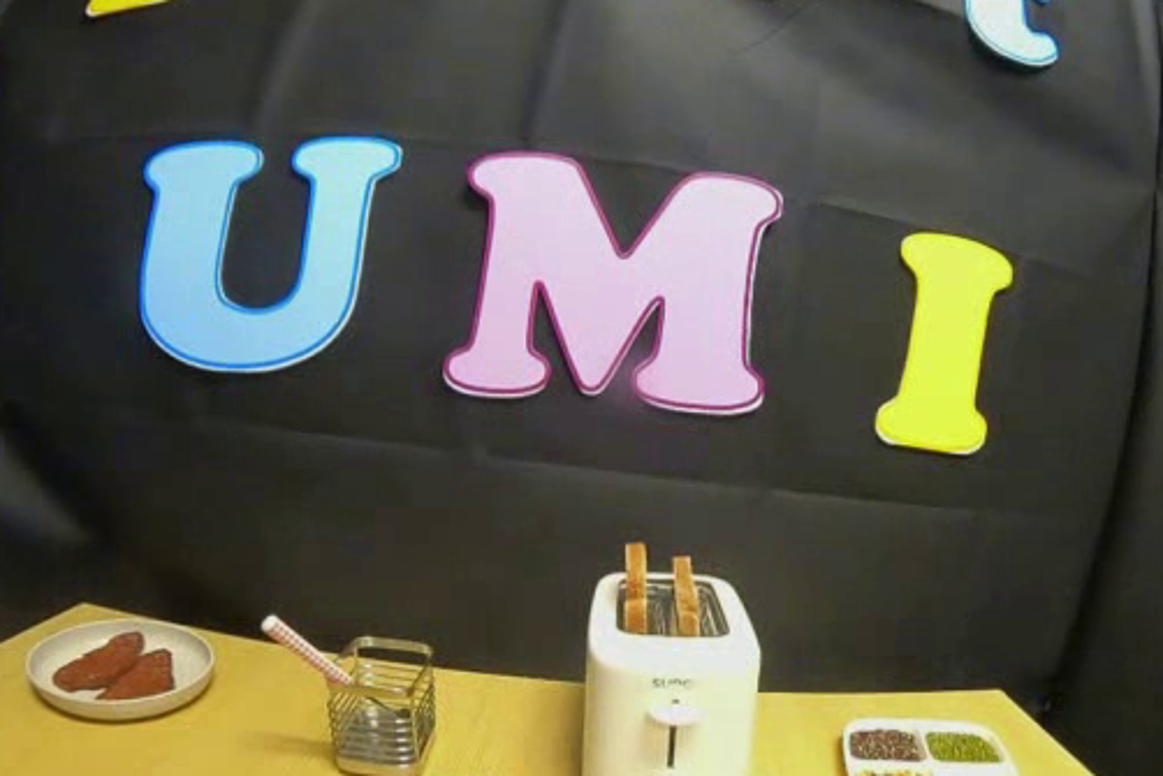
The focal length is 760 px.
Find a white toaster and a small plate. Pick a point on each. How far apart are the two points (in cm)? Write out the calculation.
White toaster: at (666, 721), depth ≈ 45.7 cm
Small plate: at (59, 652), depth ≈ 53.7 cm
Difference in the image plane ≈ 61.1 cm
Depth difference = 53.7 − 45.7 = 8.0 cm
Total distance = √(difference in the image plane² + depth difference²) = √(61.1² + 8.0²) = 61.6 cm
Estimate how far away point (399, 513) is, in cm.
75.6
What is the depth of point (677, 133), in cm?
74.5
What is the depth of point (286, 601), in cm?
75.4
